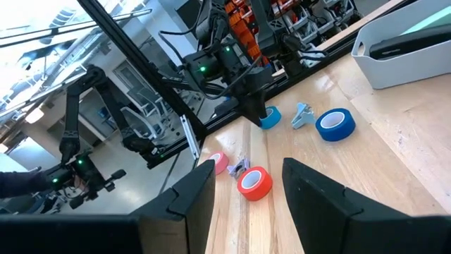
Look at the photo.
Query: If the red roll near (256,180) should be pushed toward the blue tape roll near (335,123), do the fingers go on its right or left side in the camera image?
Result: left
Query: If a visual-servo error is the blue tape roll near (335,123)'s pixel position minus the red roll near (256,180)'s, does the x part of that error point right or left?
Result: right
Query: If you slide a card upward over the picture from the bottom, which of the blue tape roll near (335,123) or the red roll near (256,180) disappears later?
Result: the blue tape roll
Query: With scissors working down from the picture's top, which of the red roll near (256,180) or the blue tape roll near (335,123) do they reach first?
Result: the blue tape roll
